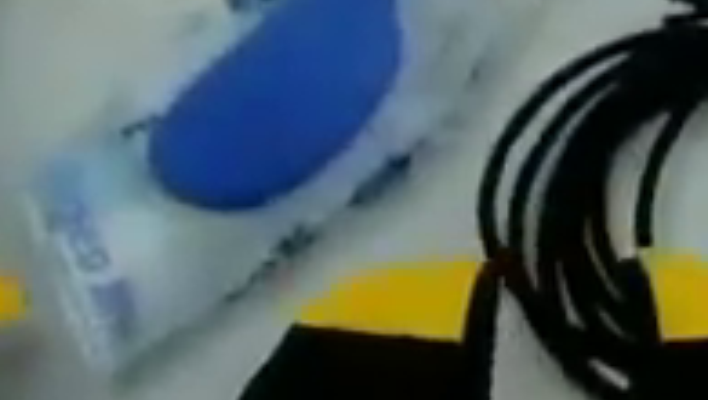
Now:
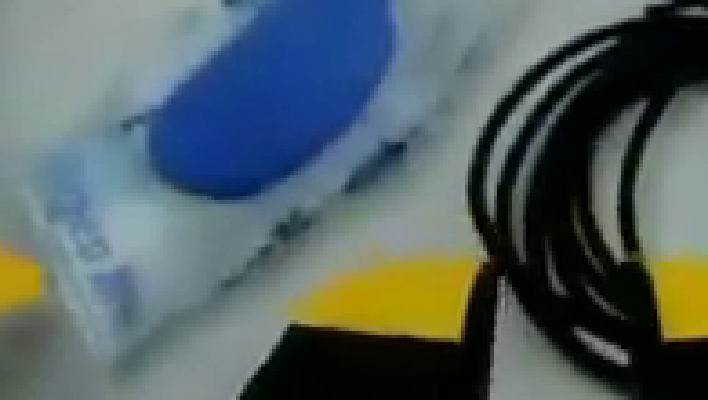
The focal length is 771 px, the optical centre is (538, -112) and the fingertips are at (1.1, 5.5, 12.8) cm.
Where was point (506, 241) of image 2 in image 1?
[518, 266]
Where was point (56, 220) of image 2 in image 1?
[55, 229]
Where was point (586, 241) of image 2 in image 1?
[600, 263]
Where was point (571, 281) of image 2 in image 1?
[586, 310]
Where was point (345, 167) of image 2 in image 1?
[350, 181]
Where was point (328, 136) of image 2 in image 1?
[333, 147]
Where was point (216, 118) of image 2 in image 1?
[219, 125]
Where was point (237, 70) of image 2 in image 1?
[241, 76]
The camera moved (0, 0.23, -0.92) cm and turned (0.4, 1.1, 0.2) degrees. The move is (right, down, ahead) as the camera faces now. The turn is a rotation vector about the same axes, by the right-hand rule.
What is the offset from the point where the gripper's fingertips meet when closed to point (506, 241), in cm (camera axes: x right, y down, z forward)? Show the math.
In image 1: (518, 266)
Lens distortion: too large to triangulate
Depth ≈ 18.3 cm
Right of the camera ≈ -0.8 cm
Down from the camera ≈ 9.1 cm
From the fingertips = (right, down, depth) - fingertips = (-0.8, 9.1, 18.3) - (1.1, 5.5, 12.8) = (-1.9, 3.6, 5.5) cm
Is that point where the fingertips would close? no
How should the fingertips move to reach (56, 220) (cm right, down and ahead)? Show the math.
In image 1: (55, 229)
Lens distortion: significant, but it mostly cancels in the depth
With the camera's turn undone = (55, 229) rotated by (-0.4, -1.1, -0.2) degrees = (34, 241)
Shift in x = 34 - 56 = -22 px
Pixels from centre = 34 - 538 = -504 px
Depth = (focal length × move right - pixels from centre × move ahead) / shift = (771 × 0 - (-504) × (-0.92)) / (-22) = (0 - 463.68) / (-22) = -463.68 / (-22) = 21.1 cm
Right of the camera ≈ -16.8 cm
Down from the camera ≈ 11.5 cm
From the fingertips = (right, down, depth) - fingertips = (-16.8, 11.5, 21.1) - (1.1, 5.5, 12.8) = (-17.9, 6.0, 8.3) cm
Is that point where the fingertips would close? no
